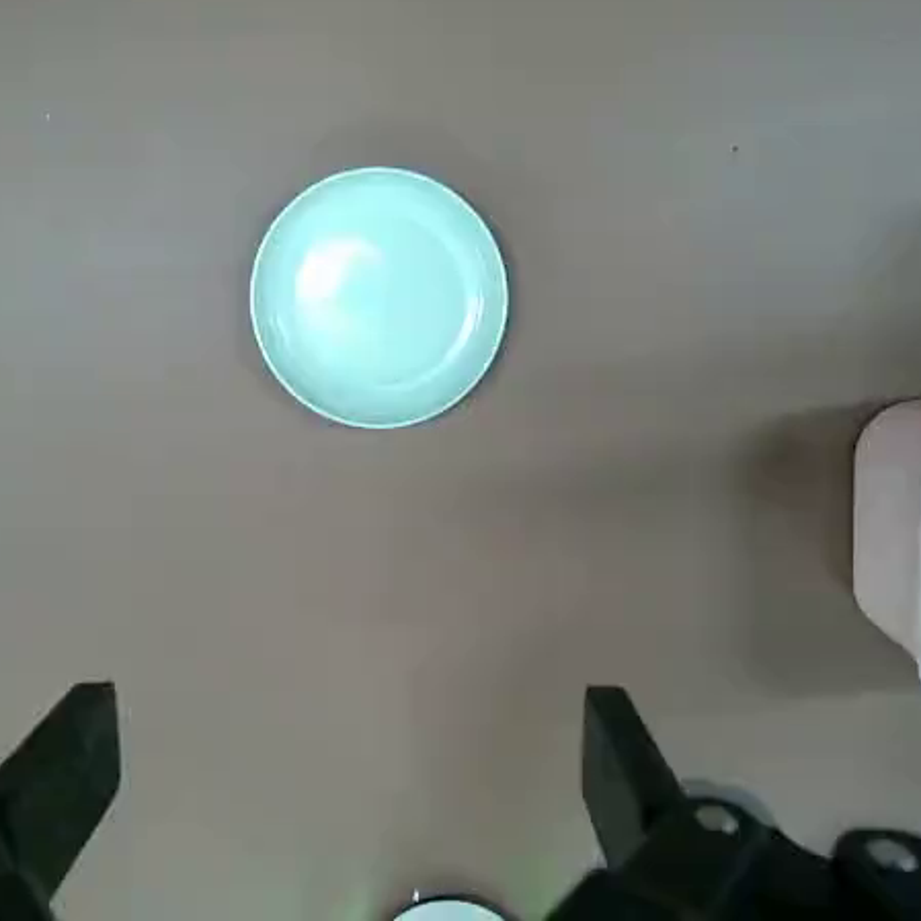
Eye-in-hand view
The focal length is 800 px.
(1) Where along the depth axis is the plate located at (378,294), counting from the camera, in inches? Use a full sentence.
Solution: From the viewpoint of this photo, the plate located at (378,294) is 25.0 in away.
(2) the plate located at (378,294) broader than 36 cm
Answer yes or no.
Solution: no
